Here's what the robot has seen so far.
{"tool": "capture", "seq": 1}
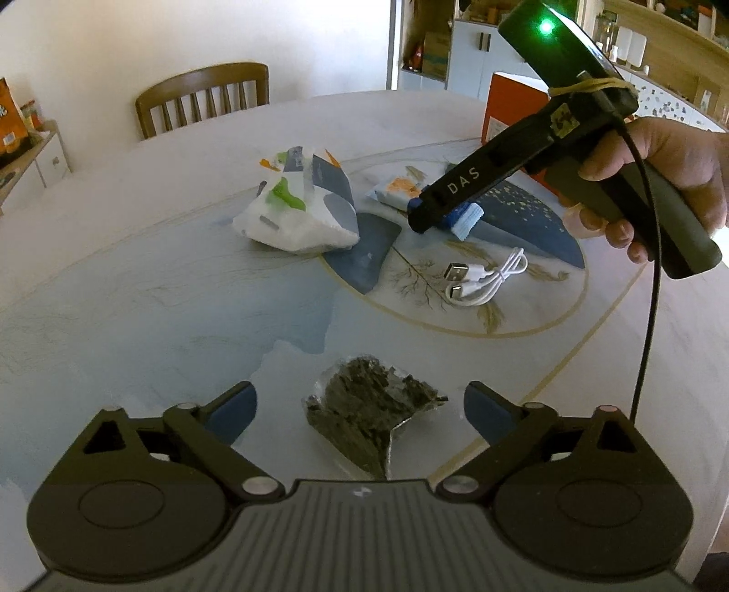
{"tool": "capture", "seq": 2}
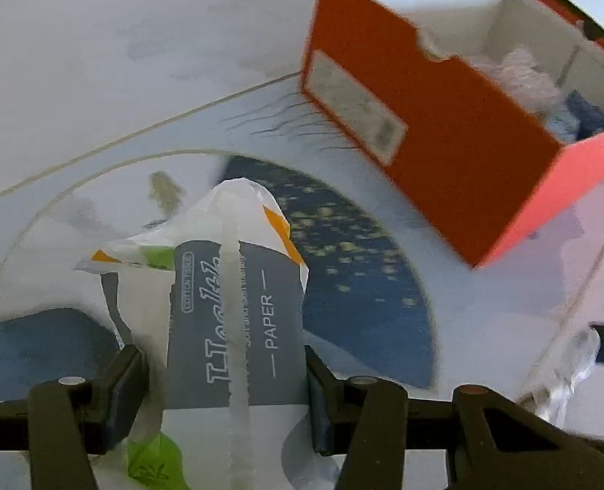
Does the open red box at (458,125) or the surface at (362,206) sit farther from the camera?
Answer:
The surface at (362,206).
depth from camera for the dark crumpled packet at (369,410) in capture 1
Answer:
13.8 centimetres.
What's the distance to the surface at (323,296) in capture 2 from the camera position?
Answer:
28.2 centimetres.
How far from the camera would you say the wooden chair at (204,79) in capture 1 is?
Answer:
84.3 centimetres.
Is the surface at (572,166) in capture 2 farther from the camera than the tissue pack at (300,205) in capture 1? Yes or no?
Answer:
Yes.
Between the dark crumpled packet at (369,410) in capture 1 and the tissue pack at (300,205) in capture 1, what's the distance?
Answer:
14.0 centimetres.
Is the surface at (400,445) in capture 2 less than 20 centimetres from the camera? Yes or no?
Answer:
Yes.
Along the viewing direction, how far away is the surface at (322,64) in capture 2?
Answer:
36.5 centimetres.
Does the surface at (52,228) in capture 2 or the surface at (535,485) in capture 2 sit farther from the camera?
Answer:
The surface at (52,228) in capture 2.
